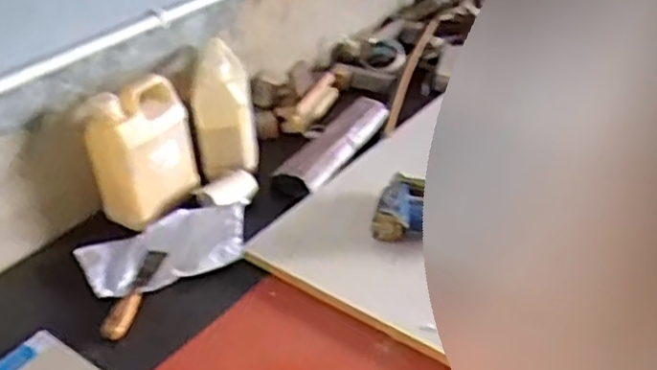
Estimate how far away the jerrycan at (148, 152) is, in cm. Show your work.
Edges: (105, 92), (143, 230)
Actual span ≈ 22.4 cm
Span in pixels = √((143 − 105)² + (230 − 92)²) = 143 px
Focal length ≈ 690 px
Depth = focal length × actual span / span in pixels = 690 × 22.4 / 143 = 108.1 cm
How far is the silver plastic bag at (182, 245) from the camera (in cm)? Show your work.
Edges: (85, 277), (243, 222)
Actual span ≈ 24.9 cm
Span in pixels = √((243 − 85)² + (277 − 222)²) = 167 px
Depth = focal length × actual span / span in pixels = 690 × 24.9 / 167 = 102.9 cm
